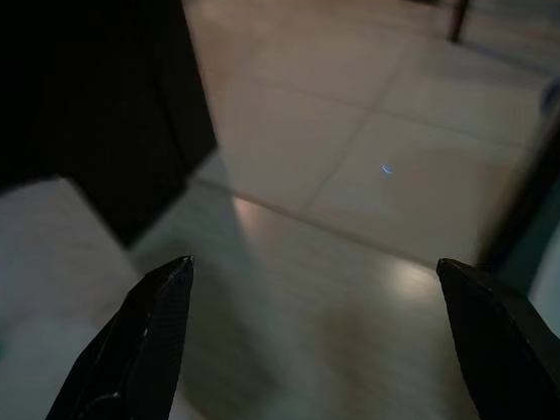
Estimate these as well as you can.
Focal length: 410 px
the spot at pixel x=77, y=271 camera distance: 0.392 meters
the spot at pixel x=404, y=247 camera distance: 0.978 meters
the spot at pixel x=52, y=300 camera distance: 0.365 meters
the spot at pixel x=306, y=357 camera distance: 0.851 meters
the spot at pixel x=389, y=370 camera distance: 0.829 meters
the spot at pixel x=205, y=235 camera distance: 1.040 meters
